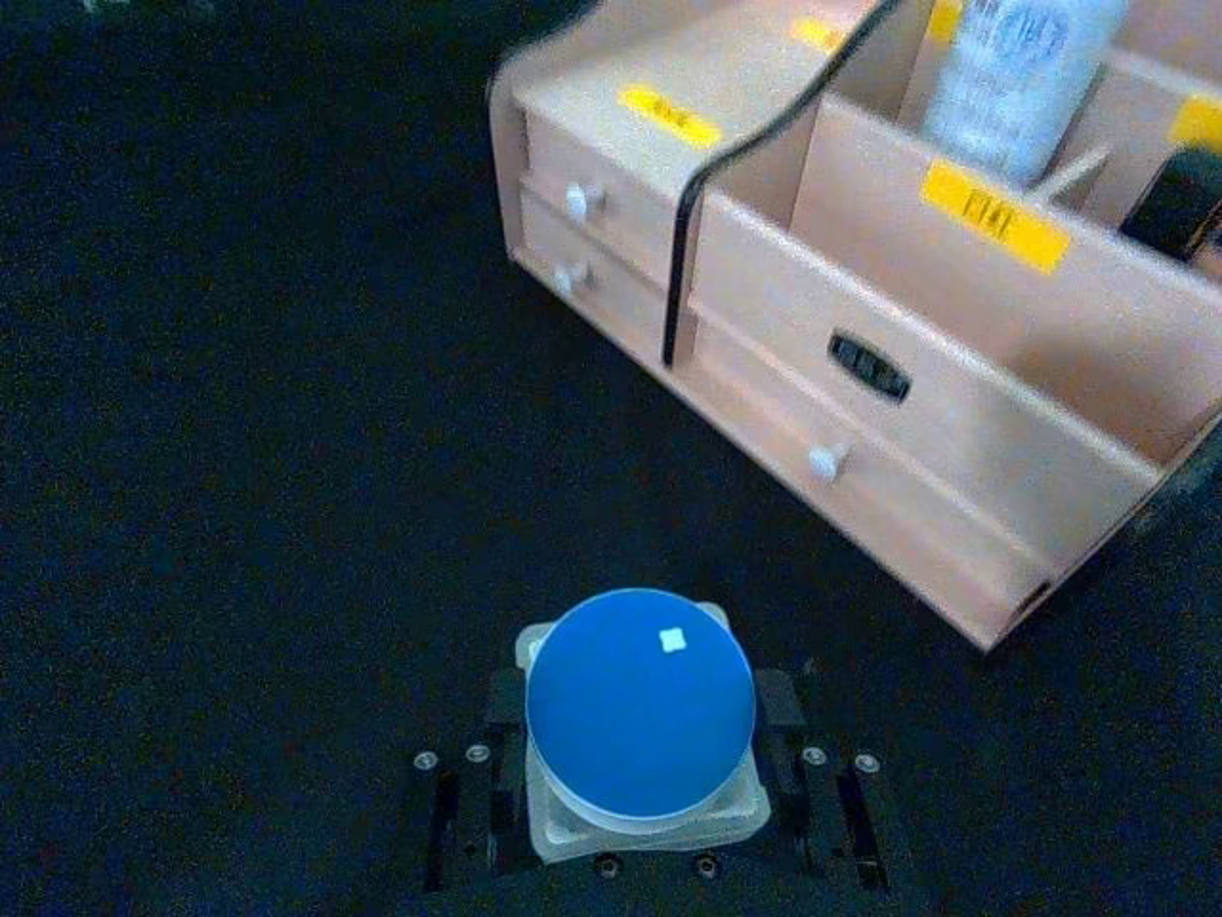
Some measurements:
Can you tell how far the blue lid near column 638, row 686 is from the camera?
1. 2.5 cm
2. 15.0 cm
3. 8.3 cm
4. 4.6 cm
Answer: 2
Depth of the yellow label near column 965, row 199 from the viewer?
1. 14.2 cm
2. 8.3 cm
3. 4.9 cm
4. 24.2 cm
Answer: 4
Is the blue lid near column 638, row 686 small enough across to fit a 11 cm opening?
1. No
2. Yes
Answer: 2
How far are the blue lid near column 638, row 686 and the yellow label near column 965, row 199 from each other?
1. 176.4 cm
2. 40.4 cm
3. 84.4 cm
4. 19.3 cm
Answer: 4
